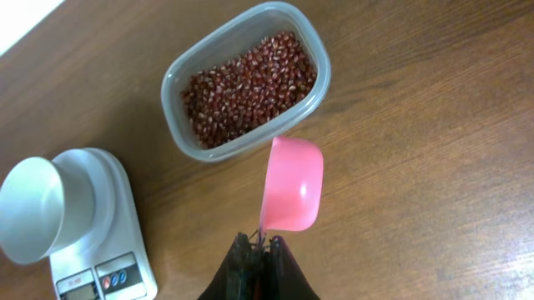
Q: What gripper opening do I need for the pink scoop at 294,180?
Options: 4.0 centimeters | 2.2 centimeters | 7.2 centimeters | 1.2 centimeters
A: 2.2 centimeters
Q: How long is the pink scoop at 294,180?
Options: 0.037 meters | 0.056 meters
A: 0.037 meters
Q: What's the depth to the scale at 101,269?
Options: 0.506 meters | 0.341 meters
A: 0.341 meters
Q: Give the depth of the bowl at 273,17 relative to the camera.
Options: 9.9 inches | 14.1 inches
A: 9.9 inches
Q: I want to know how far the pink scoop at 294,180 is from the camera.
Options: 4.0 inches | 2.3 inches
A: 4.0 inches
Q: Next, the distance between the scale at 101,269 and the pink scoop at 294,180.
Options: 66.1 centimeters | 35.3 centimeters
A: 35.3 centimeters
